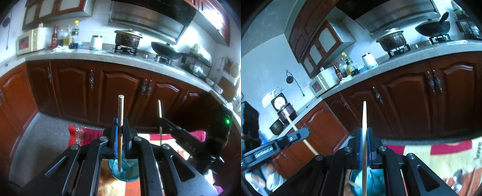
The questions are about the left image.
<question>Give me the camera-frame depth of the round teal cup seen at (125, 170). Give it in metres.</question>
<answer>0.233 metres</answer>
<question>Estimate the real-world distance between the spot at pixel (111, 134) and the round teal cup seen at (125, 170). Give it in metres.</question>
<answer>0.243 metres</answer>
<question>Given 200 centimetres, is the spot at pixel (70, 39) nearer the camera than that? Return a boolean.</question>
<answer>True</answer>
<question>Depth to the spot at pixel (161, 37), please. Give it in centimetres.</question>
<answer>88.4 centimetres</answer>
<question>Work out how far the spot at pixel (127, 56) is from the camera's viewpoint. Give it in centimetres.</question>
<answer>61.4 centimetres</answer>
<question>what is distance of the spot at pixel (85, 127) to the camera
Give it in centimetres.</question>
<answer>98.7 centimetres</answer>
